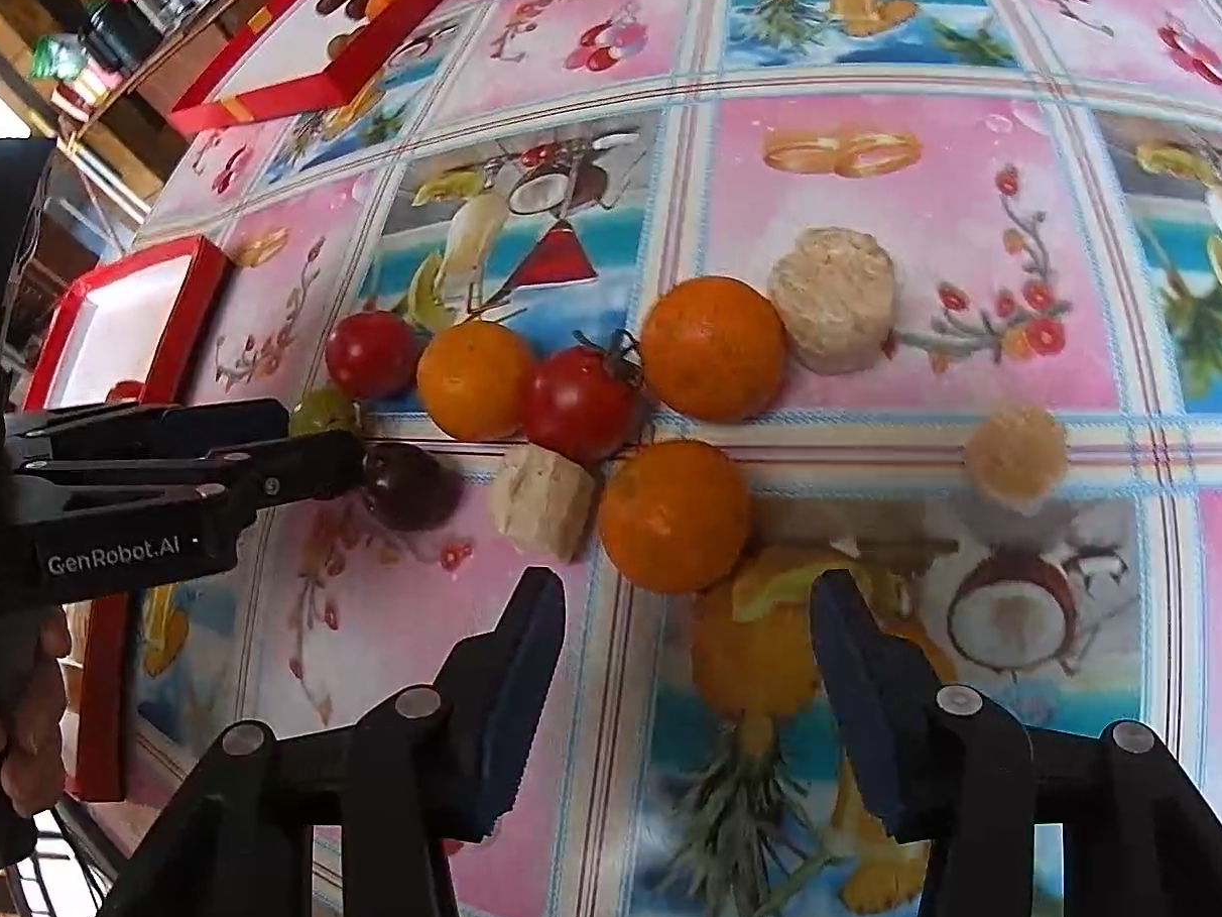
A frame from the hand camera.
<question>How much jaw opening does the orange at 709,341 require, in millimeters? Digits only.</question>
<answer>35</answer>
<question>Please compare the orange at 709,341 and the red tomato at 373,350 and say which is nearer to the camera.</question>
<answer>orange</answer>
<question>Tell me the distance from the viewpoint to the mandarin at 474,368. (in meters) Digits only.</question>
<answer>0.158</answer>
